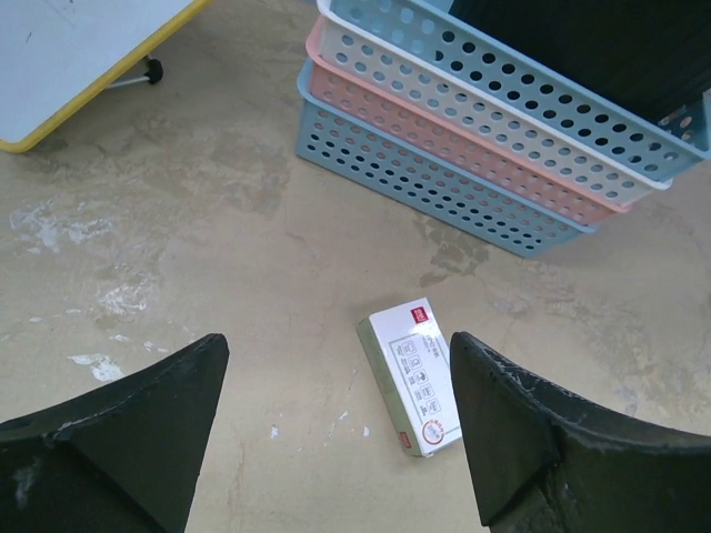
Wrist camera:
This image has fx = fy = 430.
- Point (566, 134) and point (406, 166): which is further from the camera?
A: point (406, 166)
B: point (566, 134)
- A
- Depth estimate for point (96, 492), please.
A: 0.034 metres
B: 0.073 metres
- B
- Depth order question: does point (21, 84) come after point (166, 138) going away from the camera?
A: Yes
B: No
- B
- What depth would a depth sensor at the camera report for point (663, 109)?
A: 0.184 metres
B: 0.285 metres
- B
- What distance is point (109, 46) from the camera at?
A: 0.619 metres
B: 0.299 metres
- B
